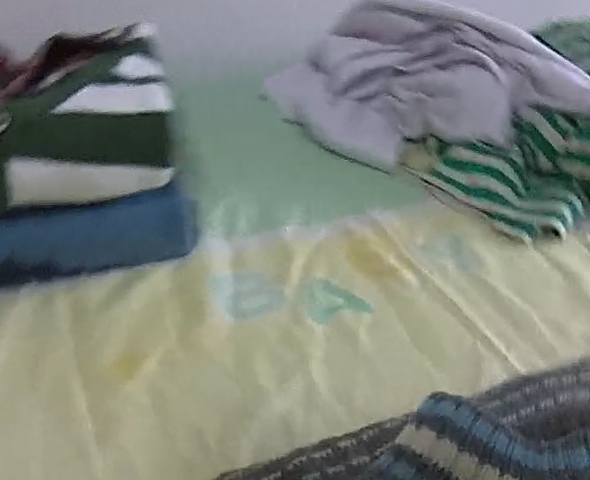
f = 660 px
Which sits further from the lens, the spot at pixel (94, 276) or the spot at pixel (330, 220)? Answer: the spot at pixel (330, 220)
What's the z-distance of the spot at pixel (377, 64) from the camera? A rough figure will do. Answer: around 483mm
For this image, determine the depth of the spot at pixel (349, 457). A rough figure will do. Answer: around 219mm
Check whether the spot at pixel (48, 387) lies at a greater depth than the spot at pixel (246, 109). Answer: no
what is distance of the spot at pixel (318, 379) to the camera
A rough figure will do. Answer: around 312mm
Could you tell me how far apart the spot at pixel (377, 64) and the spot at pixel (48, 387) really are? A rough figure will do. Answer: around 328mm
